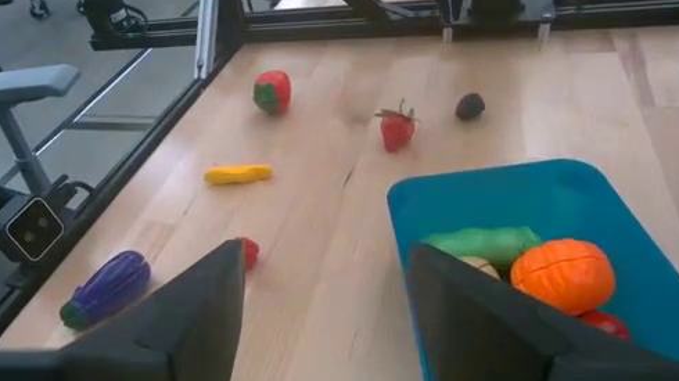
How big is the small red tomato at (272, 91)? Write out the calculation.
True size ≈ 4.6 cm
Edge pixels: (272, 71), (272, 112)
Size in pixels = 112 - 71 = 41 px
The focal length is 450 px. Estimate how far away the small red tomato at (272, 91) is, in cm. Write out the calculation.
Distance = focal length × true size / size in pixels = 450 × 4.6 / 41 = 50.5 cm
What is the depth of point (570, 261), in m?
0.26
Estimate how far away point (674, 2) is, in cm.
51.4
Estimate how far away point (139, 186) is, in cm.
48.0
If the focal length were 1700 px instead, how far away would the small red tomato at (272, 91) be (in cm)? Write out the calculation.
Distance = focal length × true size / size in pixels = 1700 × 4.6 / 41 = 190.7 cm
